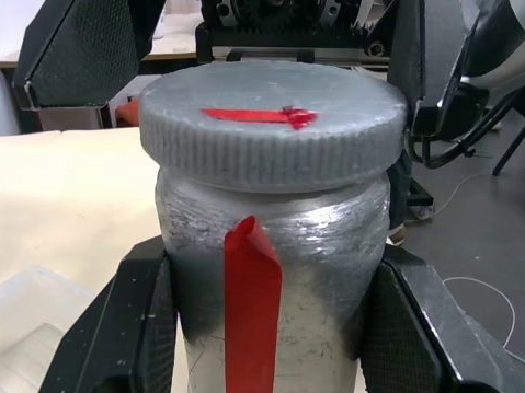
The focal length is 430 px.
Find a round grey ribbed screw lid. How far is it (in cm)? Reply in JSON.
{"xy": [351, 142], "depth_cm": 6.2}
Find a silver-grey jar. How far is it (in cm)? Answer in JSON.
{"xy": [312, 181], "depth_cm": 6.3}
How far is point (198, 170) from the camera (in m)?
0.065
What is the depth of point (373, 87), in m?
0.080
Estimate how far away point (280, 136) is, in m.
0.060
